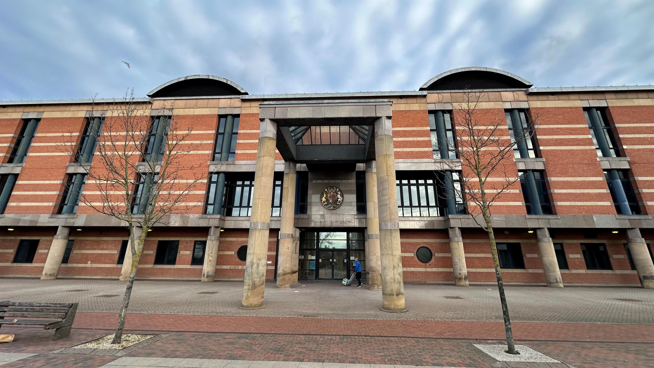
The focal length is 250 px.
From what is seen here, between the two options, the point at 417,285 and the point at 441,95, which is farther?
the point at 441,95

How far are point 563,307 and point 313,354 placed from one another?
1127cm

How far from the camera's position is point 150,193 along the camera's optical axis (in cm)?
750

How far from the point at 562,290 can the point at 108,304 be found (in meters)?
24.6

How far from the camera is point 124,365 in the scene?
4.74 metres

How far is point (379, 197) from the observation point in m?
10.8

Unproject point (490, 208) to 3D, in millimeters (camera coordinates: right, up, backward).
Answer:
(12287, -1808, -18516)

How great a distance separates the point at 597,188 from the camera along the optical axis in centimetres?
1841

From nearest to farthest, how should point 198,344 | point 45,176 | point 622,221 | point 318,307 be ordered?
point 198,344 → point 318,307 → point 622,221 → point 45,176

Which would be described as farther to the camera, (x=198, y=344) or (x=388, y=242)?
(x=388, y=242)

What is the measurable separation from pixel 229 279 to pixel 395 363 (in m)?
17.6

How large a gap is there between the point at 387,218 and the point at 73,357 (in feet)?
31.7

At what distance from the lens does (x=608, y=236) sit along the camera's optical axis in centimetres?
1847

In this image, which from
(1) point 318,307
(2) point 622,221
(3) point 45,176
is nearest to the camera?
(1) point 318,307

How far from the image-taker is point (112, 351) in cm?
549

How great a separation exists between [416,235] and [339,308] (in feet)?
38.4

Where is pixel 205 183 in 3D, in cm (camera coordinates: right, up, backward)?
(-996, 8, -2017)

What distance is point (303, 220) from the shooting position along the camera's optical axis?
1888 centimetres

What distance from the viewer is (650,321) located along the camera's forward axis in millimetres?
8305

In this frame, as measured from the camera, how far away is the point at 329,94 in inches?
842

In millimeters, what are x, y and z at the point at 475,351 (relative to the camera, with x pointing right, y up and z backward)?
(3475, -3900, -5758)

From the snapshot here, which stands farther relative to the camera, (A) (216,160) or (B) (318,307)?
(A) (216,160)

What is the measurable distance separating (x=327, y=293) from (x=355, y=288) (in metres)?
3.01
